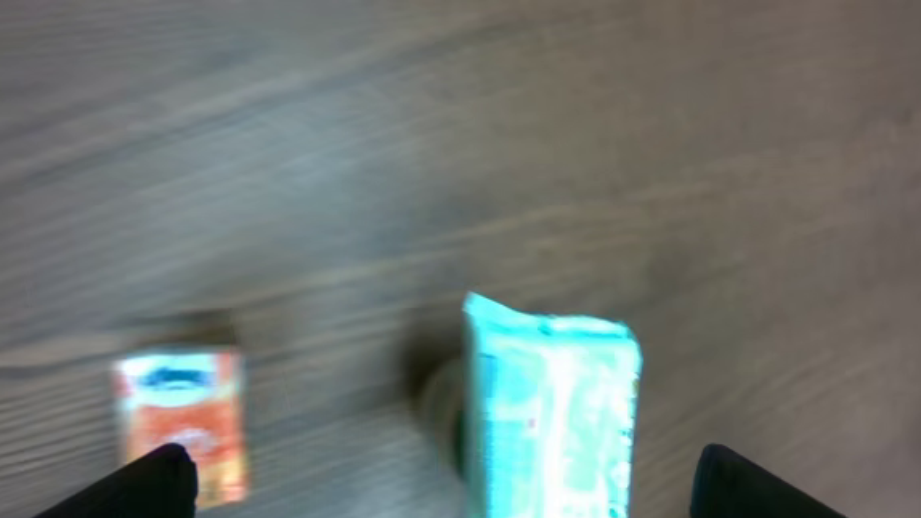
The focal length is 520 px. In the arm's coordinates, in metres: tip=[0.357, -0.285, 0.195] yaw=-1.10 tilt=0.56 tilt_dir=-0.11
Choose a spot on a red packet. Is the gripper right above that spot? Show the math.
Red packet: pixel (180, 384)
Where the gripper would land: (313, 350)
Error right in the image ≈ -0.063 m
Error up in the image ≈ -0.012 m
Image right, in the arm's axes = (cos(yaw), sin(yaw)) = (cos(-1.10), sin(-1.10)) = (0.454, -0.891)
Image up, in the arm's axes = (-sin(yaw), cos(yaw)) = (0.891, 0.454)
Move = error right × image right + error up × image up = -0.063 × (0.454, -0.891) + (-0.012) × (0.891, 0.454) = (-0.039, 0.051) m
New position = tip + move = (0.357, -0.285) + (-0.039, 0.051) = (0.318, -0.234) m
Length of the move = √((-0.039)² + 0.051²) = 0.064 m
Lined up (within 0.02 m)? 0.064 ≥ 0.02, so no
